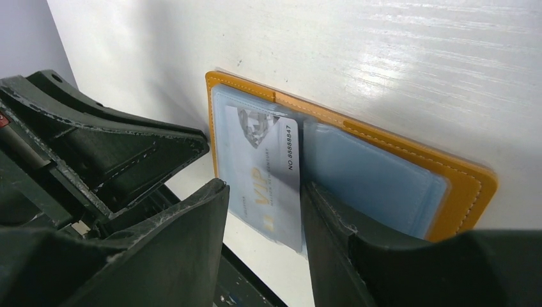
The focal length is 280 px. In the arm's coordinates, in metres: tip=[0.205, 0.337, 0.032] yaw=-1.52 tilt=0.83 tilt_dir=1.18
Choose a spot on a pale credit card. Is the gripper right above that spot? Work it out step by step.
Pale credit card: pixel (262, 133)
Spot straight below the gripper: (279, 176)
Gap right in the image ≈ -0.014 m
Gap up in the image ≈ 0.022 m
Image right, in the arm's axes = (cos(yaw), sin(yaw)) = (cos(-1.52), sin(-1.52)) = (0.051, -0.999)
Image up, in the arm's axes = (-sin(yaw), cos(yaw)) = (0.999, 0.051)
Move = gap right · image right + gap up · image up = -0.014 · (0.051, -0.999) + 0.022 · (0.999, 0.051) = (0.021, 0.015) m
Goal = tip + move = (0.205, 0.337) + (0.021, 0.015) = (0.226, 0.352) m
Distance to move = √(0.021² + 0.015²) = 0.026 m
Lined up (within 0.02 m)? 0.026 ≥ 0.02, so no
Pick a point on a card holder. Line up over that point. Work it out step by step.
Card holder: pixel (471, 180)
Spot straight below the gripper: (279, 176)
Gap right in the image ≈ 0.081 m
Gap up in the image ≈ 0.035 m
Image right, in the arm's axes = (cos(yaw), sin(yaw)) = (cos(-1.52), sin(-1.52)) = (0.051, -0.999)
Image up, in the arm's axes = (-sin(yaw), cos(yaw)) = (0.999, 0.051)
Move = gap right · image right + gap up · image up = 0.081 · (0.051, -0.999) + 0.035 · (0.999, 0.051) = (0.039, -0.079) m
Goal = tip + move = (0.205, 0.337) + (0.039, -0.079) = (0.244, 0.258) m
Distance to move = √(0.039² + (-0.079)²) = 0.088 m
Lined up before the move (within 0.02 m)? 0.088 ≥ 0.02, so no
